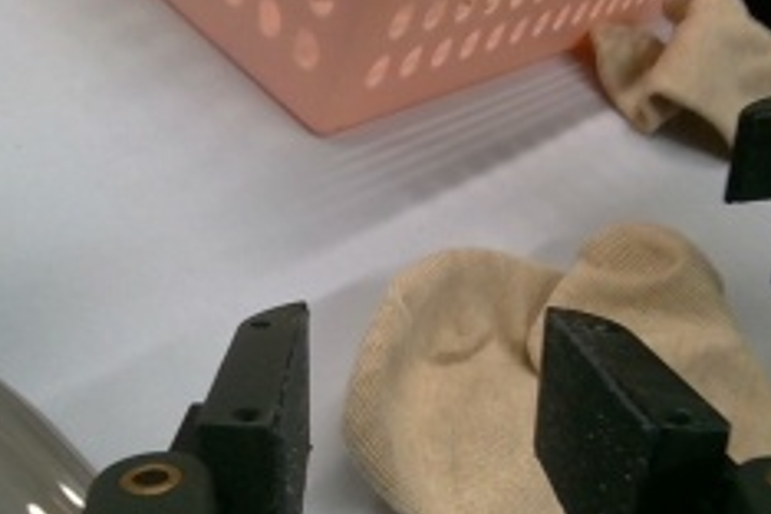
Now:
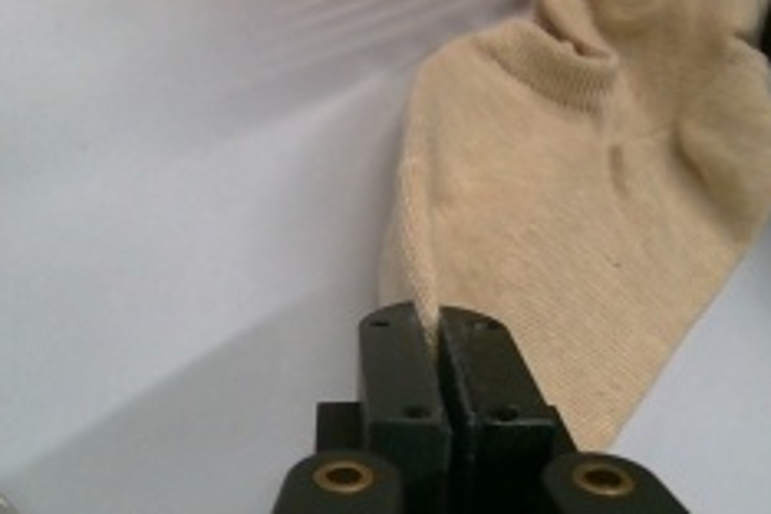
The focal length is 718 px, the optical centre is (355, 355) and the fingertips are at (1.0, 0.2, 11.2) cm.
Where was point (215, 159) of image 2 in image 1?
[288, 278]
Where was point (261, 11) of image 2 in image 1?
[317, 160]
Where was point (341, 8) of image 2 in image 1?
[380, 154]
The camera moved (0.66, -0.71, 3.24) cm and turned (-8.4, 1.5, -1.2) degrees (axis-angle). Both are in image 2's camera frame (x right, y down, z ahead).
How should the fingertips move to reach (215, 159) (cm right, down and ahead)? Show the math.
Same point in image 1: (288, 278)
Lens distortion: small
Without the rotation = (288, 278) rotated by (8.4, -1.5, 1.2) degrees = (270, 167)
Shift in x = 270 - 215 = 55 px
Pixels from centre = 270 - 355 = -85 px
Depth = (focal length * move right - pixels from centre * move ahead) / shift = (718 * 0.66 - (-85) * 3.24) / 55 = (473.88 - (-275.4)) / 55 = 749.28 / 55 = 13.6 cm
Right of the camera = (x - centre x) * depth / focal length = (215 - 355) * 13.6 / 718 = -2.7 cm
Down from the camera = (y - centre y) * depth / focal length = (159 - 355) * 13.6 / 718 = -3.7 cm
Offset = (right, down, depth) - fingertips = (-2.7, -3.7, 13.6) - (1.0, 0.2, 11.2) = (-3.7, -3.9, 2.4) cm
Between the fingers? no
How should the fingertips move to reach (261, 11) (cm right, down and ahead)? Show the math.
Same point in image 1: (317, 160)
Lens distortion: small
Without the rotation = (317, 160) rotated by (8.4, -1.5, 1.2) degrees = (301, 40)
Shift in x = 301 - 261 = 40 px
Pixels from centre = 301 - 355 = -54 px
Depth = (focal length * move right - pixels from centre * move ahead) / shift = (718 * 0.66 - (-54) * 3.24) / 40 = (473.88 - (-174.96)) / 40 = 648.84 / 40 = 16.2 cm
Right of the camera = (x - centre x) * depth / focal length = (261 - 355) * 16.2 / 718 = -2.1 cm
Down from the camera = (y - centre y) * depth / focal length = (11 - 355) * 16.2 / 718 = -7.8 cm
Offset = (right, down, depth) - fingertips = (-2.1, -7.8, 16.2) - (1.0, 0.2, 11.2) = (-3.1, -8.0, 5.0) cm
Between the fingers? no
